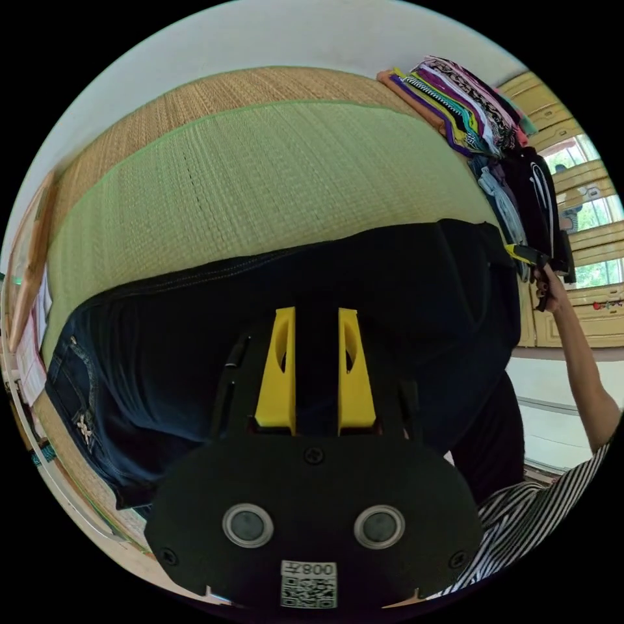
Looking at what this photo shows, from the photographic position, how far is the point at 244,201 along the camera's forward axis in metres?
0.204

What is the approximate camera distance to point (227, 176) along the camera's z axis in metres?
0.196

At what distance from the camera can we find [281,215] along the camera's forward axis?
0.713 ft

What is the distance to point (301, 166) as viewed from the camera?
0.225m

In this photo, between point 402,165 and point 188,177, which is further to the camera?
point 402,165

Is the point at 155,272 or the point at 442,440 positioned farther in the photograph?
the point at 442,440

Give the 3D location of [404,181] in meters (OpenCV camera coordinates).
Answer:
(0.182, -0.277, 0.278)

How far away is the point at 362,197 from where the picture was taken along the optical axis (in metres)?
0.250

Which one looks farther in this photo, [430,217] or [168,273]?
[430,217]

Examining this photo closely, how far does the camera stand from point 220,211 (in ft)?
0.643

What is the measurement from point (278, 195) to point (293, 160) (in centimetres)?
7.9

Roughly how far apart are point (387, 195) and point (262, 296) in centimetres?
27.5

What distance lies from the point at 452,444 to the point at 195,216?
23.04 inches

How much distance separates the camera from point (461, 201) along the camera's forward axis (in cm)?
33.0

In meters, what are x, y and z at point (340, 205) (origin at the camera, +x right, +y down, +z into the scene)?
(0.039, -0.169, 0.239)

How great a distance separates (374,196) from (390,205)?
0.032 metres

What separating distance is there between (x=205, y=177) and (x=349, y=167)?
232mm

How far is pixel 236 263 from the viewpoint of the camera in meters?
0.204

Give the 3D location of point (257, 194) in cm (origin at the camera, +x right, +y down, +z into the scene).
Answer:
(-7.7, -16.9, 20.9)

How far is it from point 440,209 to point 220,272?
0.439 meters

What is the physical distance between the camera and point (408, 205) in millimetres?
275
